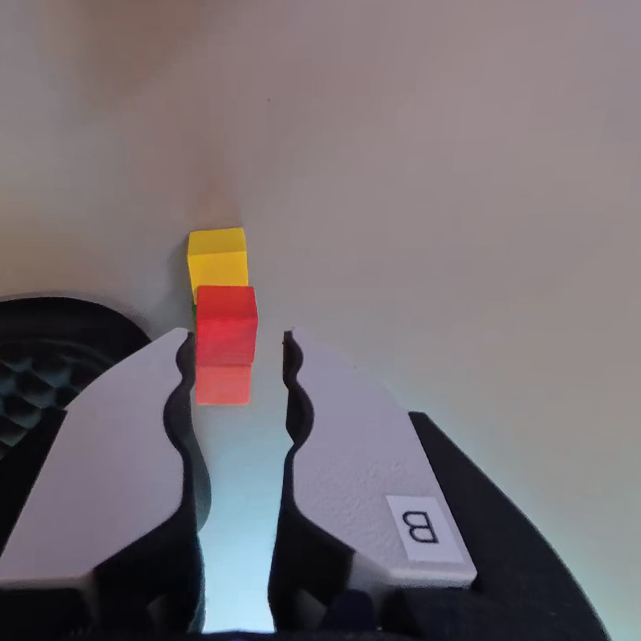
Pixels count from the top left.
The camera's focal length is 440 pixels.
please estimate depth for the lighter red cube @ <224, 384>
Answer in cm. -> 14.8 centimetres.
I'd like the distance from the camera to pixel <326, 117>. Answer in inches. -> 6.1 inches.
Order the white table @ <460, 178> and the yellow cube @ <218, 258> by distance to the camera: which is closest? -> The yellow cube.
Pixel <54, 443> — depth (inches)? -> 2.9 inches.
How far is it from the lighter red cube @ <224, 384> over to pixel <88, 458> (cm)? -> 7.6 centimetres.
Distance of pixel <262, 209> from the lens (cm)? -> 16.6 centimetres.
